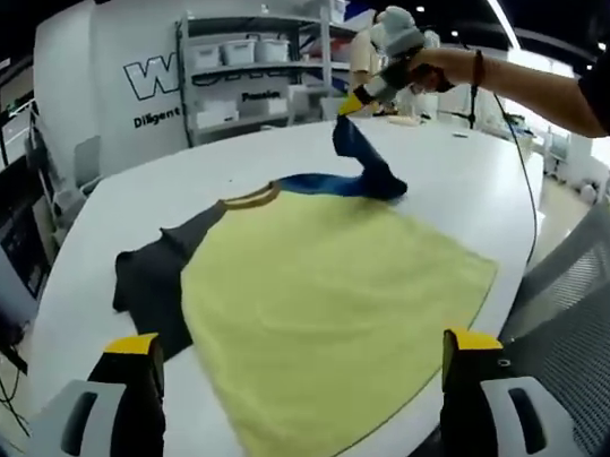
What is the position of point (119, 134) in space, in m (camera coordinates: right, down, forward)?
(-1.923, -0.981, 1.792)

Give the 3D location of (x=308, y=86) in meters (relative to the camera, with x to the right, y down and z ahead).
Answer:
(0.045, -1.745, 2.587)

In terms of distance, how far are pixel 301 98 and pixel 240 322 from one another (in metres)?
2.23

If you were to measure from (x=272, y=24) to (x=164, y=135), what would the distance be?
1.73 metres

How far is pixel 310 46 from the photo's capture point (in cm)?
257.7

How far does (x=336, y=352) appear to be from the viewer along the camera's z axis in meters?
0.20

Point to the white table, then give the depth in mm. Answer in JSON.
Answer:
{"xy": [467, 195], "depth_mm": 454}

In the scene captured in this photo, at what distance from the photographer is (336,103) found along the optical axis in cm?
141.3

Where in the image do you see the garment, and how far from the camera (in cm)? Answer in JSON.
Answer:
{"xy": [320, 296], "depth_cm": 25.1}

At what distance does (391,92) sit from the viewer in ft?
0.93

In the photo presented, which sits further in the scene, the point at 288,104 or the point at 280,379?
the point at 288,104

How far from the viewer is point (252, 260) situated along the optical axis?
30.5 centimetres

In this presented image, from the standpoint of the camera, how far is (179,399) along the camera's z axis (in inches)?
5.86

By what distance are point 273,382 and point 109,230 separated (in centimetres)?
47.8

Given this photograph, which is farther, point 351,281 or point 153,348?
point 351,281

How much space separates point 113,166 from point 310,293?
8.803 feet

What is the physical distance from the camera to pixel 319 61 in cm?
217.2

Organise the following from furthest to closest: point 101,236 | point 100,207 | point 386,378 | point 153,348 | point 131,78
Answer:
point 131,78
point 100,207
point 101,236
point 386,378
point 153,348

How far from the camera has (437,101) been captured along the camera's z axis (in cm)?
384.2
